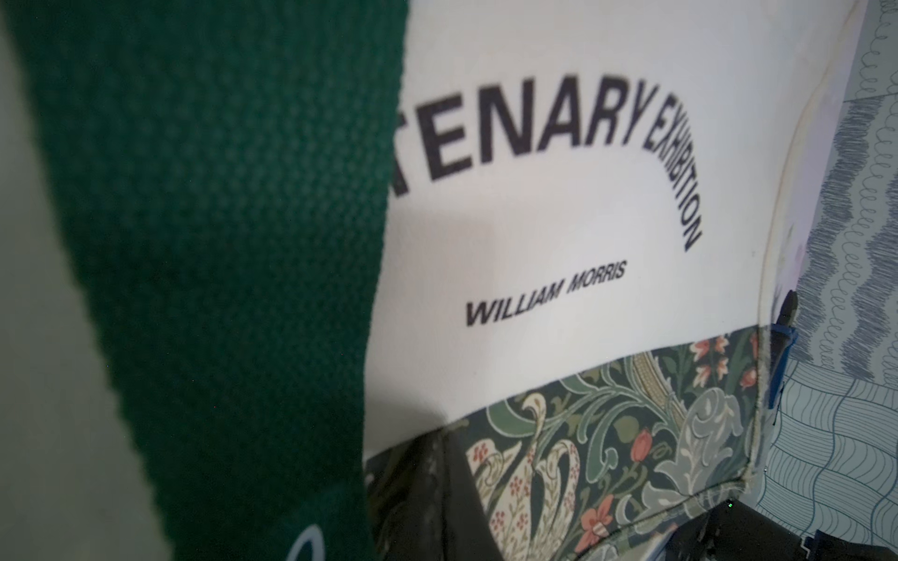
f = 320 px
1. Along the gripper frame's vertical axis, how far is the green strap from where the gripper points?
Options: up: 6.3 cm | down: 6.3 cm
up: 6.3 cm
2. Quick one: depth of the green strap?
Options: 5.2 cm | 3.6 cm
5.2 cm
3. Measure the sideways offset of the green strap from the jaws.
Options: left: 3.1 cm | right: 3.1 cm
left: 3.1 cm
